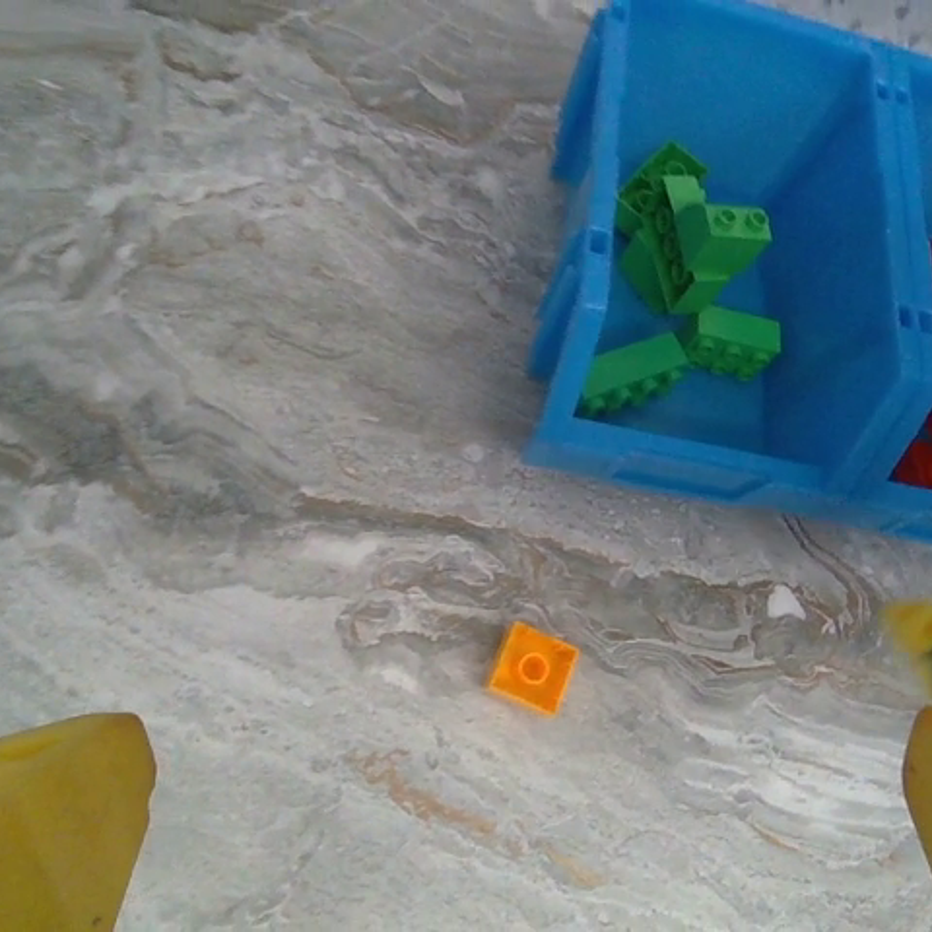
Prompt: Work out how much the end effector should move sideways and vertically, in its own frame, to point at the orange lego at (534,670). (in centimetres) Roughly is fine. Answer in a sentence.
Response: Aligning the claw with the orange lego at (534,670) in gripper coordinates takes 1 centimetre right and 16 centimetres down.

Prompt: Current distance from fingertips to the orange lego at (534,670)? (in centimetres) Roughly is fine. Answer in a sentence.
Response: From the end effector fingertips to the orange lego at (534,670) it is 25 centimetres.

